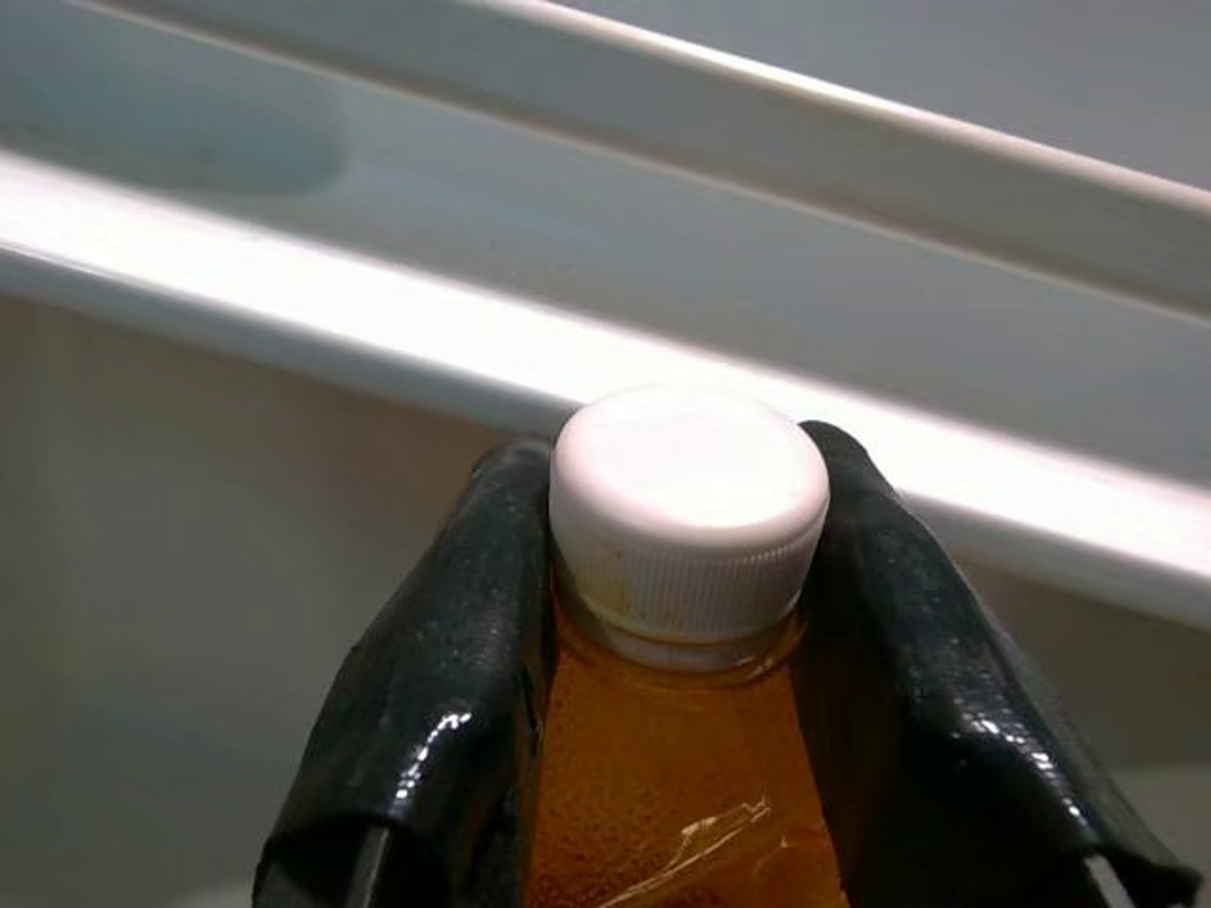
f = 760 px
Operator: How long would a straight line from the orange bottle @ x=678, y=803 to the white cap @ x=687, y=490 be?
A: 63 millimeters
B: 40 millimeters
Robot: B
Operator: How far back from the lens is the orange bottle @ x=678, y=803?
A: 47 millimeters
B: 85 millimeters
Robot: B
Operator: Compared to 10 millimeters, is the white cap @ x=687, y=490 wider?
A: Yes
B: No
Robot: A
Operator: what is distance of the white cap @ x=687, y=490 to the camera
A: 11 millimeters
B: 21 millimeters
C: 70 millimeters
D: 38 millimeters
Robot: C
